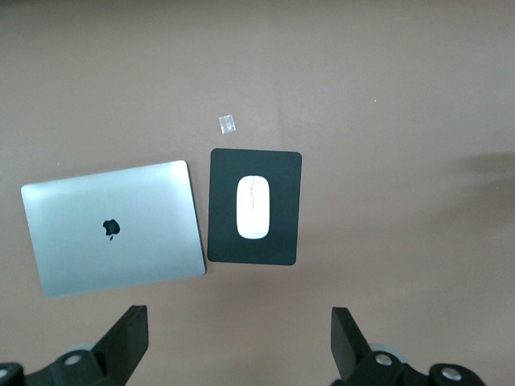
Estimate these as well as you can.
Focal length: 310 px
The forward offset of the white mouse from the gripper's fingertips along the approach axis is 400 millimetres.
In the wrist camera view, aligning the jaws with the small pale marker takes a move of 45 millimetres left and 155 millimetres up.
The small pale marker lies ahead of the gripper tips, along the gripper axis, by 401 millimetres.
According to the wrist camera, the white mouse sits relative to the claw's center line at 10 millimetres up.
